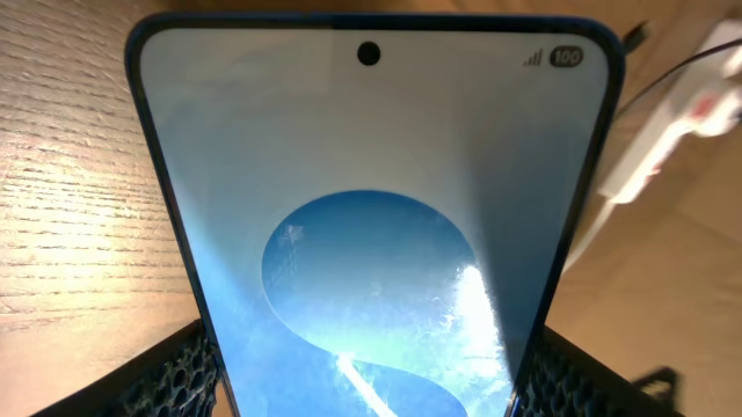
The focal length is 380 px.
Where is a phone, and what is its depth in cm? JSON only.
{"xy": [375, 144], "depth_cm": 6.4}
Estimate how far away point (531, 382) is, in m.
0.086
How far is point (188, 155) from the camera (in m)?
0.066
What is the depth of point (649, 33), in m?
0.324
